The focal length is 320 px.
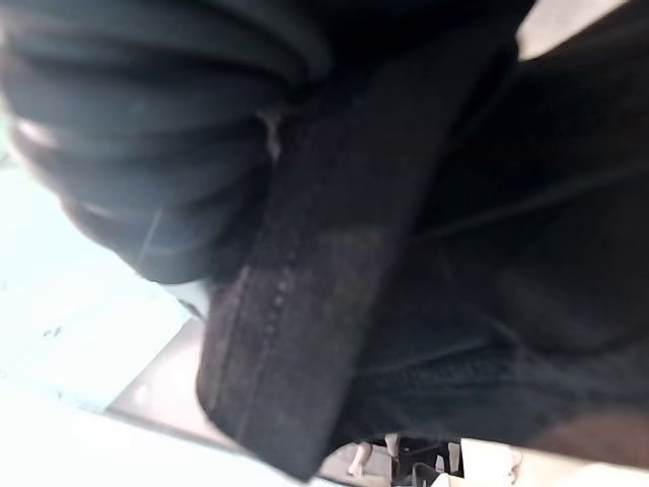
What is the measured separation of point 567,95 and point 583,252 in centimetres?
3.9

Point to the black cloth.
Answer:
(406, 264)

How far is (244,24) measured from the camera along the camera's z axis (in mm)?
56

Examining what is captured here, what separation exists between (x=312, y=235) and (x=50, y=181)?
2.17 inches

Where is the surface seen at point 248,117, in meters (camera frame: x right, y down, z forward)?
(-0.011, -0.027, 0.061)

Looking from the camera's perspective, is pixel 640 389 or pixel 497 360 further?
pixel 497 360

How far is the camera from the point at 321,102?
0.067 meters

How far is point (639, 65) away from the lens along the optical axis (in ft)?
0.285

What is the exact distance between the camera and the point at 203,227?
7.0 cm

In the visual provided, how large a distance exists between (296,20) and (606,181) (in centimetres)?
7.5

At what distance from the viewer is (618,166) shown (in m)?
0.067

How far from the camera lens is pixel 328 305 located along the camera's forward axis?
0.077 metres

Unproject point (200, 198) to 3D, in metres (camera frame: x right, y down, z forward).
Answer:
(-0.022, -0.012, 0.065)

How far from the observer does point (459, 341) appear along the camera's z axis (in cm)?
9.1

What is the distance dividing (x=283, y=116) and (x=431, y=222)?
47mm

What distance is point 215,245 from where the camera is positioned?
0.241 feet
